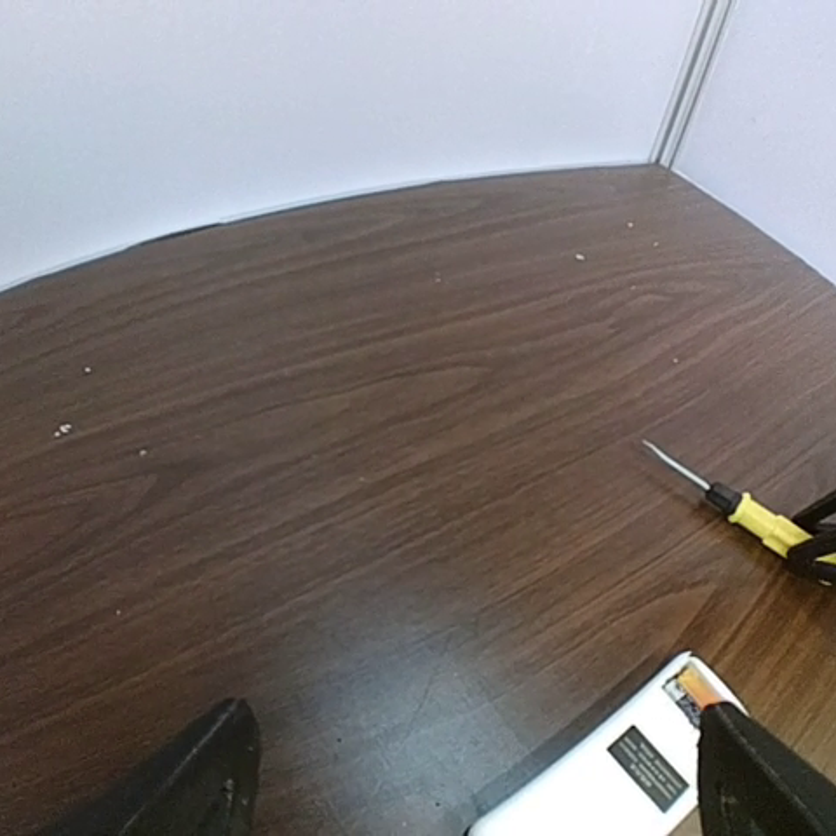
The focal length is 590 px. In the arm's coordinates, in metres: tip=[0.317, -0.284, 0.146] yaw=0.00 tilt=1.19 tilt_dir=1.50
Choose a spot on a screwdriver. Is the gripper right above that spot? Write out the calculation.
Screwdriver: at (744, 512)
Going straight down, the gripper lands at: (413, 817)
Offset right in the picture ≈ 0.176 m
Offset up in the picture ≈ 0.154 m
Picture right, in the arm's axes = (cos(yaw), sin(yaw)) = (cos(0.00), sin(0.00)) = (1.000, 0.000)
Picture up, in the arm's axes = (-sin(yaw), cos(yaw)) = (0.000, 1.000)
Move = offset right × picture right + offset up × picture up = 0.176 × (1.000, 0.000) + 0.154 × (0.000, 1.000) = (0.176, 0.154) m
New position = tip + move = (0.317, -0.284) + (0.176, 0.154) = (0.493, -0.130) m
Distance to move = √(0.176² + 0.154²) = 0.234 m
Lined up (within 0.02 m)? 0.234 ≥ 0.02, so no
